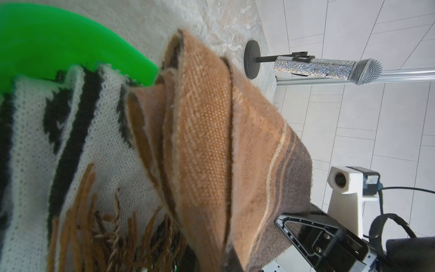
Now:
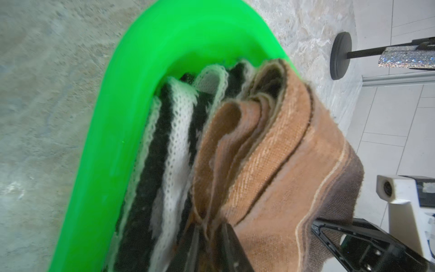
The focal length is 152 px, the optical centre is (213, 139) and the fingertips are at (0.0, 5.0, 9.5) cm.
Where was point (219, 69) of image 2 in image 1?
[77, 69]
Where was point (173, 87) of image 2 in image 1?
[17, 84]
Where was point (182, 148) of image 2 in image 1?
[34, 137]
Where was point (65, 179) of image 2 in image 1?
out of view
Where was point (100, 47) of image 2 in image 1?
out of view
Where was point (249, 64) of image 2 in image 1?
[107, 67]
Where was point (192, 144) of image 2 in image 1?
[53, 134]
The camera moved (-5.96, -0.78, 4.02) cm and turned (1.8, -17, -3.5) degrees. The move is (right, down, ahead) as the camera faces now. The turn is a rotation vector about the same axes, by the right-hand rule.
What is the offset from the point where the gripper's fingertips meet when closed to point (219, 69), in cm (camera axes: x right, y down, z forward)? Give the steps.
In image 1: (77, 69)
Lens distortion: small
With the camera's turn undone = (77, 69) rotated by (-1.8, 17, 3.5) degrees = (147, 81)
Parallax in x = 147 - 219 = -72 px
Pixels from centre = 147 - 213 = -66 px
Depth = (focal length * move right - pixels from centre * move ahead) / parallax = (152 * (-5.96) - (-66) * 4.02) / (-72) = (-905.92 - (-265.32)) / (-72) = -640.6 / (-72) = 8.9 cm
Right of the camera: about 0.3 cm
Down from the camera: about -3.8 cm
Offset = (right, down, depth) - fingertips = (0.3, -3.8, 8.9) - (0.0, 5.0, 9.5) = (0.3, -8.8, -0.6) cm
Between the fingers? no
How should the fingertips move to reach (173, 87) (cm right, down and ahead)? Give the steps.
In image 1: (17, 84)
Lens distortion: small
With the camera's turn undone = (17, 84) rotated by (-1.8, 17, 3.5) degrees = (109, 95)
Parallax in x = 109 - 173 = -64 px
Pixels from centre = 109 - 213 = -104 px
Depth = (focal length * move right - pixels from centre * move ahead) / parallax = (152 * (-5.96) - (-104) * 4.02) / (-64) = (-905.92 - (-418.08)) / (-64) = -487.84 / (-64) = 7.6 cm
Right of the camera: about -2.0 cm
Down from the camera: about -2.4 cm
Offset = (right, down, depth) - fingertips = (-2.0, -2.4, 7.6) - (0.0, 5.0, 9.5) = (-2.0, -7.4, -1.9) cm
Between the fingers? no
